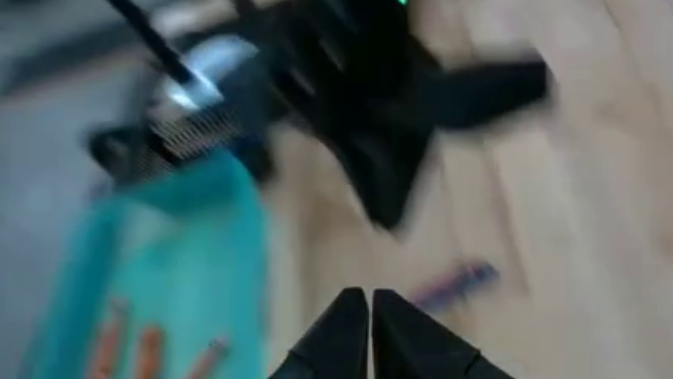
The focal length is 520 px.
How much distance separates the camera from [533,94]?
22.4cm

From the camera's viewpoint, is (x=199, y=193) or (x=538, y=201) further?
(x=199, y=193)

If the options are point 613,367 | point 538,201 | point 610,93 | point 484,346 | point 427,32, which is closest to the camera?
point 613,367

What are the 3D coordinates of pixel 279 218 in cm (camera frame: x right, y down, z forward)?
(-5.5, 2.9, 49.4)

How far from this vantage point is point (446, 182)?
45.2cm

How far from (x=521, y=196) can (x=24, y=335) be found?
6.276 ft

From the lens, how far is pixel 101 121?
2477mm

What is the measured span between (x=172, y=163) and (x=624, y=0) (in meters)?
0.500

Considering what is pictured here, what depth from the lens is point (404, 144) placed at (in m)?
0.274

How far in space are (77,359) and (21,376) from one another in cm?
152.5

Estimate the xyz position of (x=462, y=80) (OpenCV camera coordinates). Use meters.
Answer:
(0.050, -0.044, 0.212)

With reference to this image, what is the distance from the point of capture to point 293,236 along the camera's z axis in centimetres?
47.3

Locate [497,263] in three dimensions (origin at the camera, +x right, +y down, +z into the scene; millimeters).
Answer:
(120, 56, 387)

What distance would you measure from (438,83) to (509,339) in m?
0.209

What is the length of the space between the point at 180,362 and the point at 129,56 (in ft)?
8.806

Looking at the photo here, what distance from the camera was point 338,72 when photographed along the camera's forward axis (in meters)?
0.248

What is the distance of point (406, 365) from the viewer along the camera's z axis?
0.075 m

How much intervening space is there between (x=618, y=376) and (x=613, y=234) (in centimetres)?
10.3

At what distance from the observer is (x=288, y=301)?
16.92 inches

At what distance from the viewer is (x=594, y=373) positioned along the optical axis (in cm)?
31.8

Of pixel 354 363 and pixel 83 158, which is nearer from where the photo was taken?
pixel 354 363

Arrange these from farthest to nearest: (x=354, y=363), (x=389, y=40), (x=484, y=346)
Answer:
(x=484, y=346), (x=389, y=40), (x=354, y=363)

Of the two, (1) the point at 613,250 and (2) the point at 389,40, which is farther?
(1) the point at 613,250
